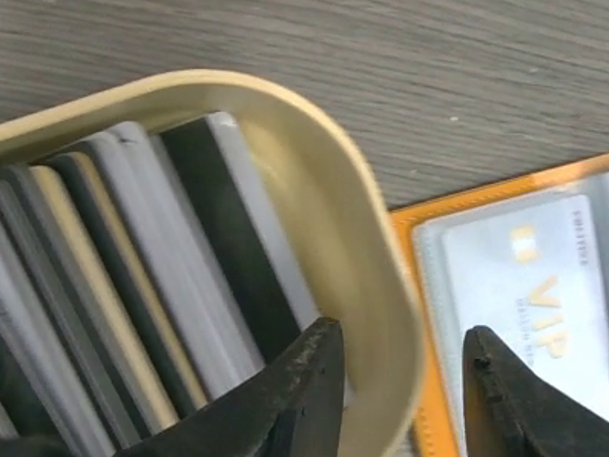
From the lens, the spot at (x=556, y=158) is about 0.209m away.
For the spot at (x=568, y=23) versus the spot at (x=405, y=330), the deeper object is the spot at (x=568, y=23).
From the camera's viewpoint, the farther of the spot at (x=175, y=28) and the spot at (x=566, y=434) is the spot at (x=175, y=28).
